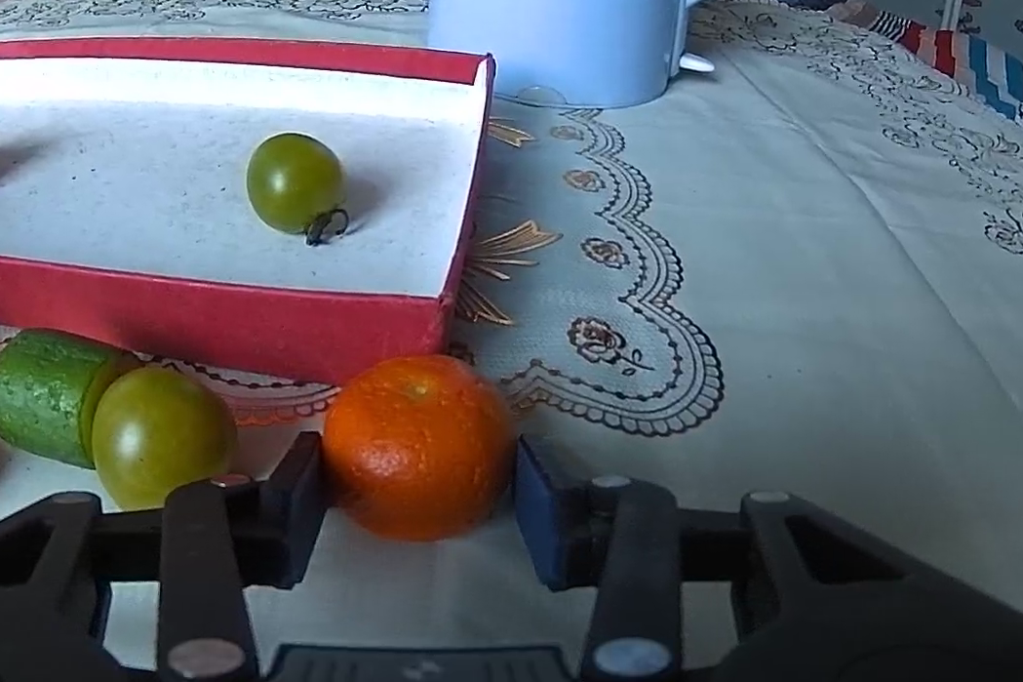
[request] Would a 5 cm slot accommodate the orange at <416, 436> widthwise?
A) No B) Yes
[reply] B) Yes
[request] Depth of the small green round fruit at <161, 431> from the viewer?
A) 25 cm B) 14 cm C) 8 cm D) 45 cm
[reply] B) 14 cm
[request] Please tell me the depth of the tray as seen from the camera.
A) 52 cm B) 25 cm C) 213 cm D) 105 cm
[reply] B) 25 cm
